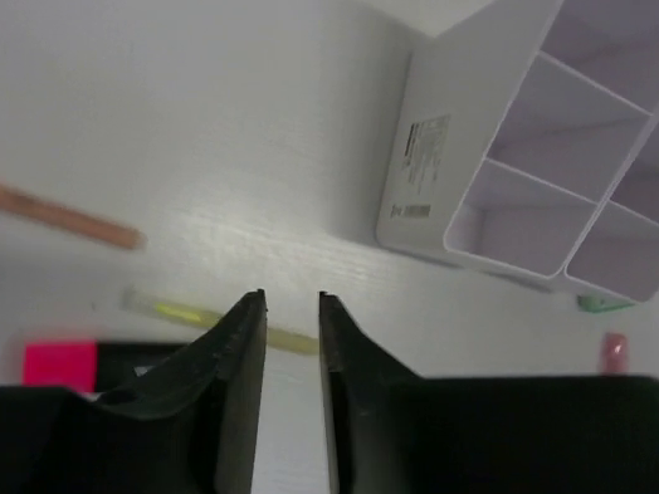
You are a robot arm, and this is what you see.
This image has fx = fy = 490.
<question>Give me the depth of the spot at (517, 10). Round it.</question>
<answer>Seen from the camera, the spot at (517, 10) lies at a depth of 0.25 meters.</answer>
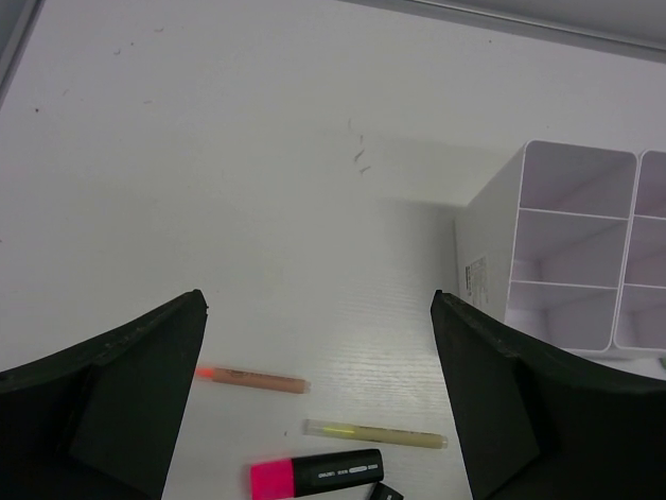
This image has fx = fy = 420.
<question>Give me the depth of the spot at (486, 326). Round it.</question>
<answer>Seen from the camera, the spot at (486, 326) lies at a depth of 0.11 meters.</answer>
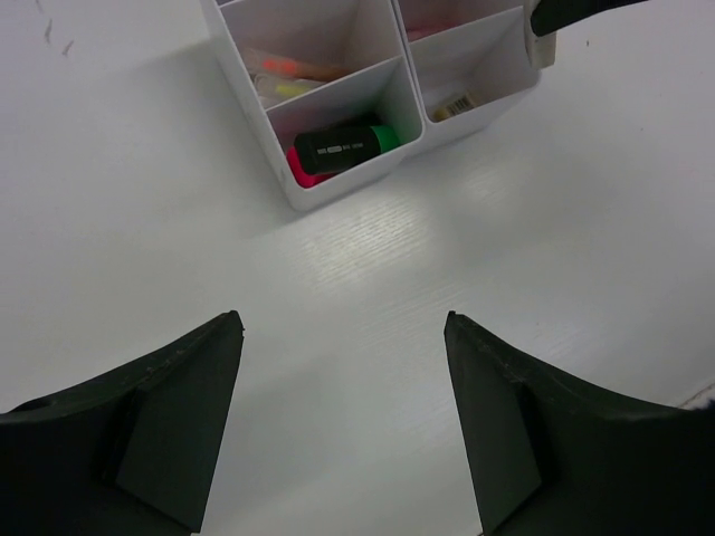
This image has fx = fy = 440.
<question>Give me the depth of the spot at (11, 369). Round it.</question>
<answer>Seen from the camera, the spot at (11, 369) lies at a depth of 0.29 meters.</answer>
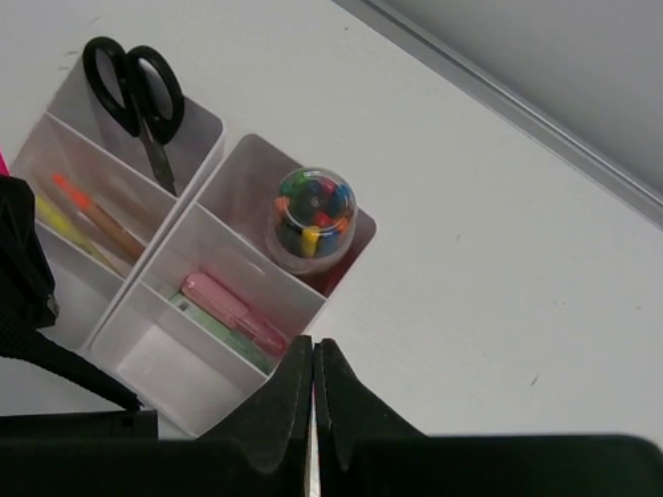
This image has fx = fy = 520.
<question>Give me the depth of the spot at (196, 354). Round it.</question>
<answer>Seen from the camera, the spot at (196, 354) lies at a depth of 0.37 meters.</answer>
